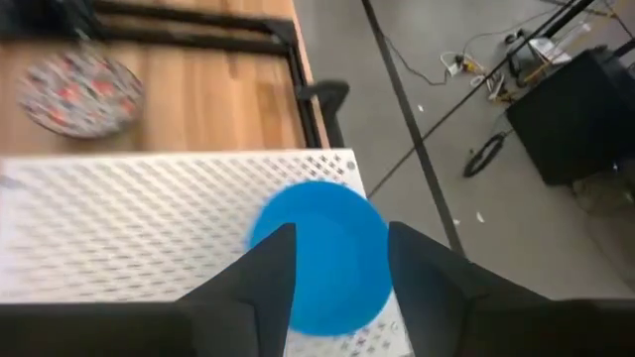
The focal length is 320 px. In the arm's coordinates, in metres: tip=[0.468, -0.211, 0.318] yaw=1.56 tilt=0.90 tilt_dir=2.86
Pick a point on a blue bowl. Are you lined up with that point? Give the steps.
Blue bowl: at (342, 271)
Where the gripper would land if lowered vertically: (253, 305)
Error right in the picture ≈ 0.075 m
Error up in the picture ≈ 0.030 m
Picture right, in the arm's axes = (cos(yaw), sin(yaw)) = (cos(1.56), sin(1.56)) = (0.011, 1.000)
Picture up, in the arm's axes = (-sin(yaw), cos(yaw)) = (-1.000, 0.011)
Move = error right × picture right + error up × picture up = 0.075 × (0.011, 1.000) + 0.030 × (-1.000, 0.011) = (-0.029, 0.075) m
New position = tip + move = (0.468, -0.211) + (-0.029, 0.075) = (0.439, -0.136) m
Length of the move = √((-0.029)² + 0.075²) = 0.080 m
Lined up (within 0.02 m)? 0.080 ≥ 0.02, so no
